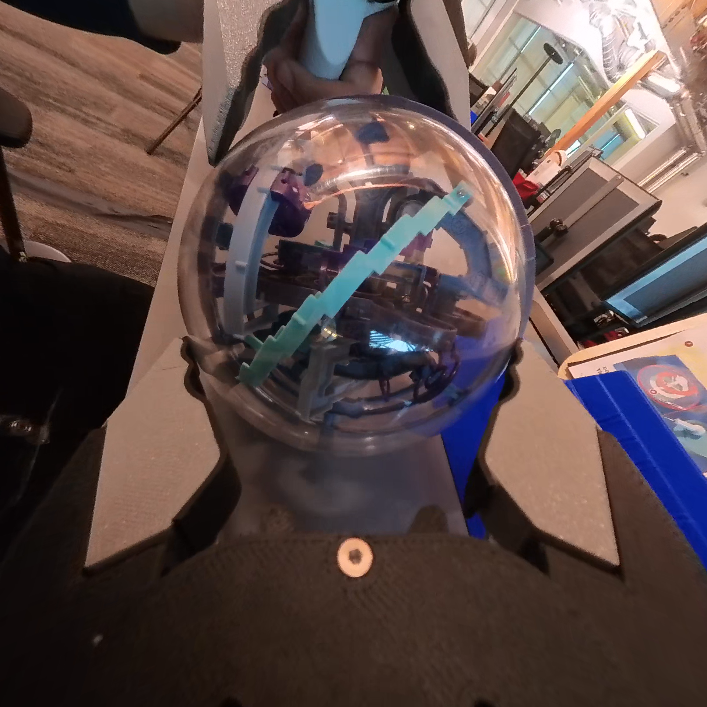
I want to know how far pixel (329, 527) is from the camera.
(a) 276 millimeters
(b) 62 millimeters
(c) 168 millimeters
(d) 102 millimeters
(c) 168 millimeters
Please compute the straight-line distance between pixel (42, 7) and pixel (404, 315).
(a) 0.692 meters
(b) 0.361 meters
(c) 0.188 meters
(b) 0.361 meters
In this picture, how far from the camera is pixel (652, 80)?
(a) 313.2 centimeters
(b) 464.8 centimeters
(b) 464.8 centimeters
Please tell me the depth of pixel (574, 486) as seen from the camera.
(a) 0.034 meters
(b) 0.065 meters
(b) 0.065 meters
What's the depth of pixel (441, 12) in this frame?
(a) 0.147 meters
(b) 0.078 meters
(a) 0.147 meters
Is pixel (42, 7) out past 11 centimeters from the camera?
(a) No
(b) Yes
(b) Yes
